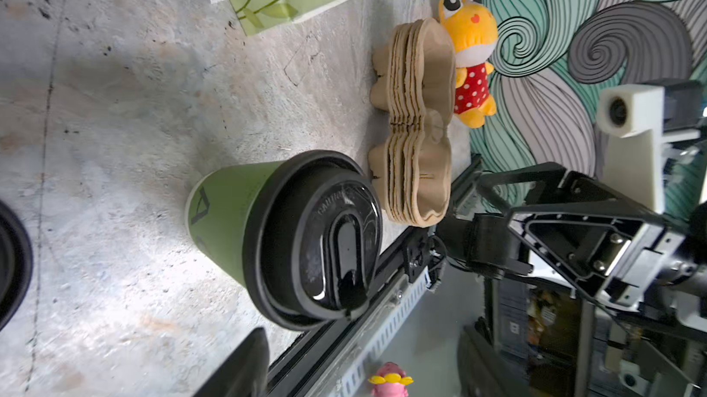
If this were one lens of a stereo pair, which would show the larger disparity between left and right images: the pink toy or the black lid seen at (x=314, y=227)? the black lid
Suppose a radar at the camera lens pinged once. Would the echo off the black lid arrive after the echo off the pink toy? no
